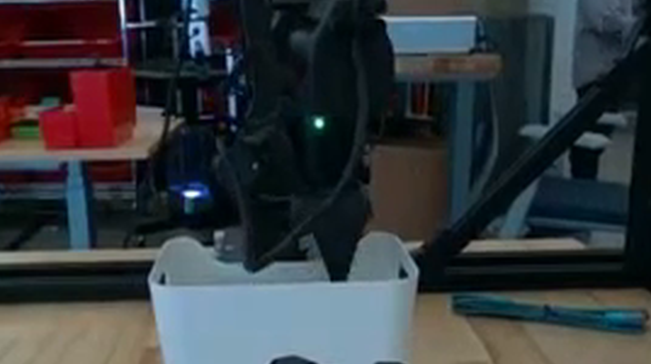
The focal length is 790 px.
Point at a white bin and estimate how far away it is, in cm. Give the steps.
Position in the image: (239, 319)
Opposite edges: (157, 314), (412, 308)
Size in pixels = √((412 − 157)² + (314 − 308)²) = 255 px
Actual size ≈ 18.1 cm
Depth = focal length × actual size ÷ size in pixels = 790 × 18.1 ÷ 255 = 56.1 cm
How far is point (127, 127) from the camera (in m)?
2.300
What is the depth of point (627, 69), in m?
0.723
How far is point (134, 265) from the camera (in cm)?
82.6
